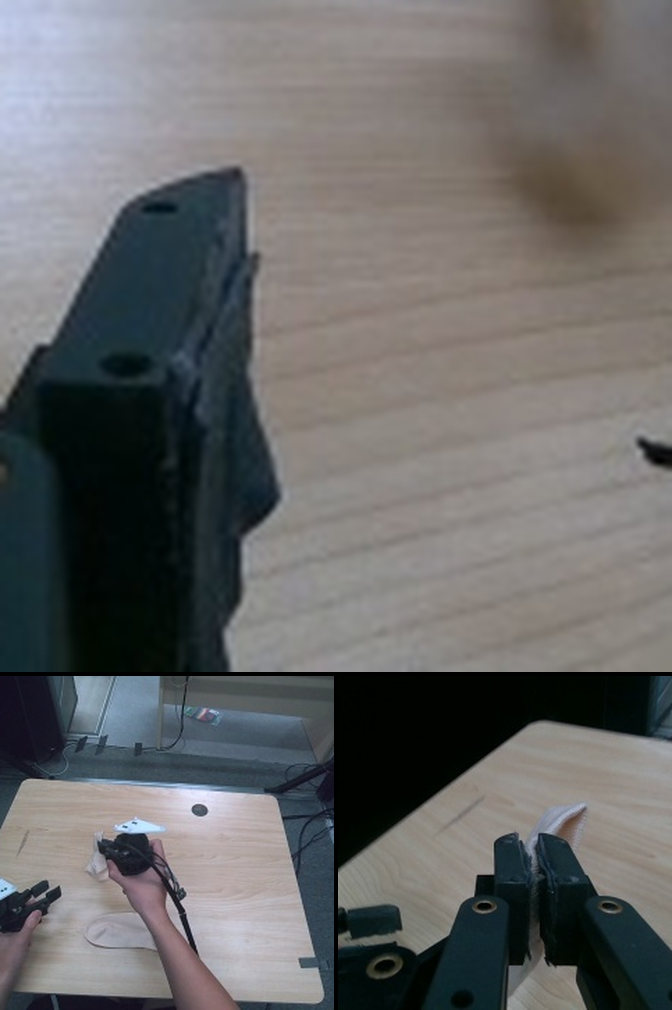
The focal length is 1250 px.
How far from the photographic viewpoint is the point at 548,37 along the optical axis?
259mm

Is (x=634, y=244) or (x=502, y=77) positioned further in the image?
(x=502, y=77)

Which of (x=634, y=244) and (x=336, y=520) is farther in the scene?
(x=634, y=244)

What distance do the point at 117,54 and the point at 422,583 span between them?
0.355ft

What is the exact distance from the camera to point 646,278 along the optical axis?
0.688 feet

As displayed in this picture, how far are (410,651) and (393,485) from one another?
0.94 inches

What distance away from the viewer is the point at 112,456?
0.077m

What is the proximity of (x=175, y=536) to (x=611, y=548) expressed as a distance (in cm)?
10.0

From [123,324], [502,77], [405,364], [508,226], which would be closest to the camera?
[123,324]

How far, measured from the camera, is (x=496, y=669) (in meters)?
0.149

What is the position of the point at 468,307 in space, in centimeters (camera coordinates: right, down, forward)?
(2.0, -0.5, 19.2)

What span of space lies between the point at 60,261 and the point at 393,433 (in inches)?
2.05

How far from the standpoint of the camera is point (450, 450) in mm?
171

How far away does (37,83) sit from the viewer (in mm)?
201

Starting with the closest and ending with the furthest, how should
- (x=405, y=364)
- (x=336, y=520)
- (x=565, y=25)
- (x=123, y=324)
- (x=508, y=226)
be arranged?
(x=123, y=324) → (x=336, y=520) → (x=405, y=364) → (x=508, y=226) → (x=565, y=25)

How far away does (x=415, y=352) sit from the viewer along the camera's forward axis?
18.2cm

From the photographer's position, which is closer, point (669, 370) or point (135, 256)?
point (135, 256)

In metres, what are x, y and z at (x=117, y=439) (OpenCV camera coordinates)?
(-0.013, 0.006, 0.077)

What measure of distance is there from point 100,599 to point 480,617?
8.2 centimetres

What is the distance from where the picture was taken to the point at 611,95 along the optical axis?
235 millimetres

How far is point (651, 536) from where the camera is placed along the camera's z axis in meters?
0.170

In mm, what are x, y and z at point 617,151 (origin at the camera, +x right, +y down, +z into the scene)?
(53, -35, 233)
